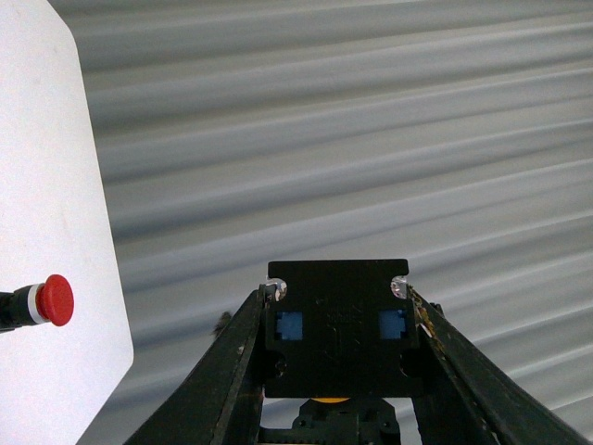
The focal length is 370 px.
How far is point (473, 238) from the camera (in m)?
1.038
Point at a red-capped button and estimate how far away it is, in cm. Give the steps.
Location: (54, 300)
Edge pixels: (45, 318), (68, 282)
Size in the image = √((68 − 45)² + (318 − 282)²) = 43 px
Real size ≈ 2.9 cm
Depth = focal length × real size / size in the image = 370 × 2.9 / 43 = 25.0 cm
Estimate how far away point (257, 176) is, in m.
0.919
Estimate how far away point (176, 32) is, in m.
0.887
